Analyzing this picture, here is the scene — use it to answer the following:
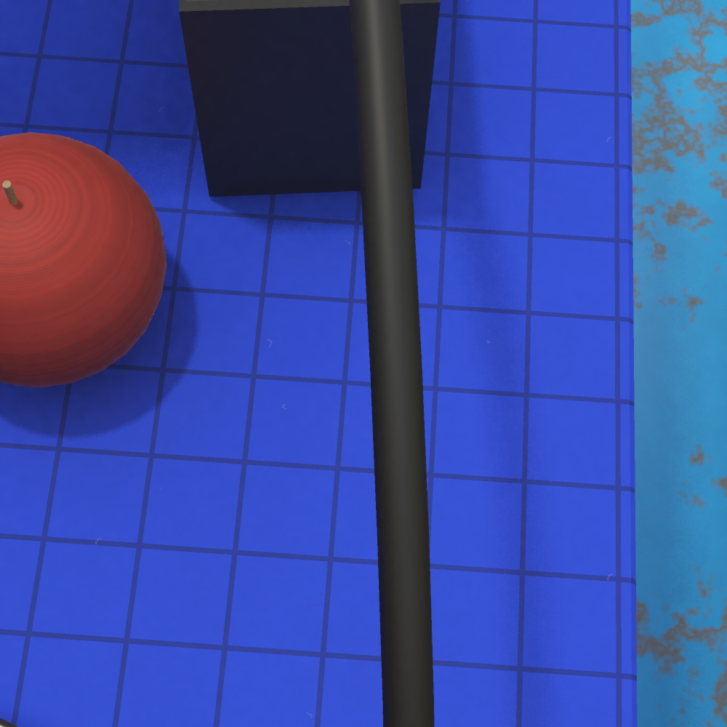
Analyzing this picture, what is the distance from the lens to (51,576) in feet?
1.50

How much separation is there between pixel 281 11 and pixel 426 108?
7.0 centimetres

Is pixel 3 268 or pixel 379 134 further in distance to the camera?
pixel 3 268

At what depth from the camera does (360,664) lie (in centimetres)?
44.6

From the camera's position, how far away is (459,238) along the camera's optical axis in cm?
50.7

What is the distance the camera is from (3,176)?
1.407ft

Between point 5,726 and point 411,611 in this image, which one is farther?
point 5,726

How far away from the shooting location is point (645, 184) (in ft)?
4.39

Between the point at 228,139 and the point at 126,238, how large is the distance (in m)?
0.06

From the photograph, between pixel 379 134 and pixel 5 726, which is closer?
pixel 379 134

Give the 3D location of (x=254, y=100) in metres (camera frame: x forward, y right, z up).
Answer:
(0.456, -0.035, 0.084)

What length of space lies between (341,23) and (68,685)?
0.718 ft

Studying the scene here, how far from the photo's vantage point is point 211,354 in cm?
48.8

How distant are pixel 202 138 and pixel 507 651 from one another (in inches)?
7.68

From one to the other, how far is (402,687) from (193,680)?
20.5 centimetres

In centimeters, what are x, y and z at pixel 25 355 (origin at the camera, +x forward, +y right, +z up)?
(43.2, -10.3, 0.2)

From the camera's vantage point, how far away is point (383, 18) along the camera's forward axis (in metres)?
0.26

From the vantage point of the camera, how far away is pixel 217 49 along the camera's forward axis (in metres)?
0.43

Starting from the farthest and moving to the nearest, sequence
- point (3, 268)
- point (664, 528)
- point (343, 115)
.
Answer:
point (664, 528)
point (343, 115)
point (3, 268)

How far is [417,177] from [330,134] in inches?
1.68

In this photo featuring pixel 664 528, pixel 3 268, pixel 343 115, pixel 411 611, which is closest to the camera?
pixel 411 611

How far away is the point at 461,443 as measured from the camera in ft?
1.56

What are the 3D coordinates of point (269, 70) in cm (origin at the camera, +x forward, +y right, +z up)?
(44.2, -2.9, 9.1)
